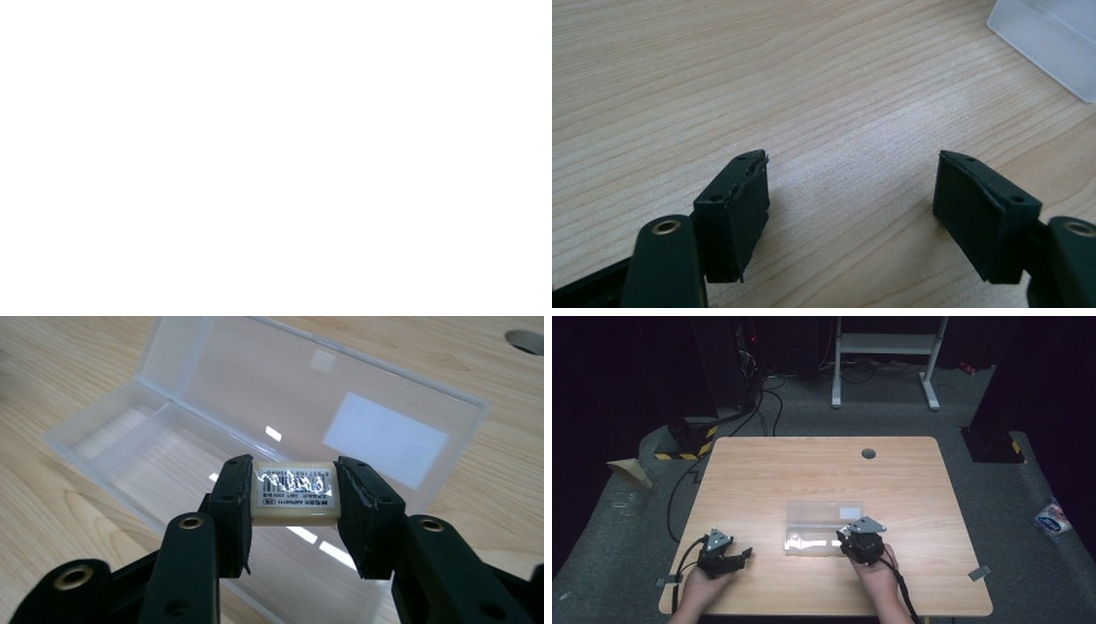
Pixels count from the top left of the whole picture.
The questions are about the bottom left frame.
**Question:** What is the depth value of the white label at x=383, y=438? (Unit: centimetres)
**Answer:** 14.5

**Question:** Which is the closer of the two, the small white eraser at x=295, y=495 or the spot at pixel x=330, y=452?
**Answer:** small white eraser at x=295, y=495

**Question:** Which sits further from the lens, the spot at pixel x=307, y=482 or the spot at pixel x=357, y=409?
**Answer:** spot at pixel x=357, y=409

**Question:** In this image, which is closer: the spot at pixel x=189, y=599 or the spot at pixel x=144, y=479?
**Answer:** spot at pixel x=189, y=599

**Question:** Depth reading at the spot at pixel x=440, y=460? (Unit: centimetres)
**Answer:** 13.6

